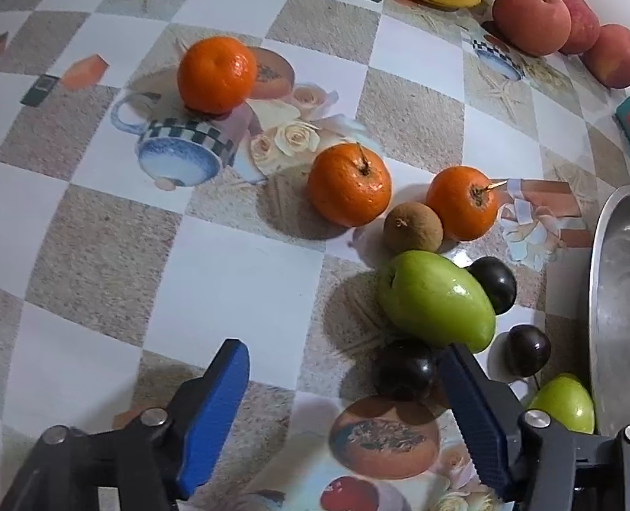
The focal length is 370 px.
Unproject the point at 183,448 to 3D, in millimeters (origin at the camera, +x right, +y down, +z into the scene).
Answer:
(-28, 40, 64)

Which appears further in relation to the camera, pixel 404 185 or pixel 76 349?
pixel 404 185

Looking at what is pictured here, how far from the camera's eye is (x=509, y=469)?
0.061 metres

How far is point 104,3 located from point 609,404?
0.453 m

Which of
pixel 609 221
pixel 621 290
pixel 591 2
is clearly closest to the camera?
pixel 609 221

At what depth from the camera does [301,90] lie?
0.620 feet

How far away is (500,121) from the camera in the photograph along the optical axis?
0.212m

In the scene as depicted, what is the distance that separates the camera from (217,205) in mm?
162

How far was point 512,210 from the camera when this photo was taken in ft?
0.633

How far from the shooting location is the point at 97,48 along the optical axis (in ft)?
0.569

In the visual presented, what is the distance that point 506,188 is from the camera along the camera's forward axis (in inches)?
7.74

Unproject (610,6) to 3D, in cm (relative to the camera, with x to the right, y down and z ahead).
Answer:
(35.0, -30.4, 24.8)

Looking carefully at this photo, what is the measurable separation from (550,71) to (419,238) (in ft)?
0.857

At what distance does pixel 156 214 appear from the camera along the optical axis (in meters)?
0.155

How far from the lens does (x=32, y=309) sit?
0.425 feet

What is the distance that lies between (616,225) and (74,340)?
1.118 feet

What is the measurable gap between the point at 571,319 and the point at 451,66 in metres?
0.188

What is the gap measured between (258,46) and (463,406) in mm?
212

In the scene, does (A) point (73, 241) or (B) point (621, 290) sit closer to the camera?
(A) point (73, 241)

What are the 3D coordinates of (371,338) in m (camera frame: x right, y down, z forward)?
(0.025, 0.037, 0.158)

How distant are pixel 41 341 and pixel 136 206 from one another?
7.9 centimetres

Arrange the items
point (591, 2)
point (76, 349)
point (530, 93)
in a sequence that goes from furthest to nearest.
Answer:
point (591, 2) > point (530, 93) > point (76, 349)

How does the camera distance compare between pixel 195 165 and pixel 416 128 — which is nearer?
pixel 195 165
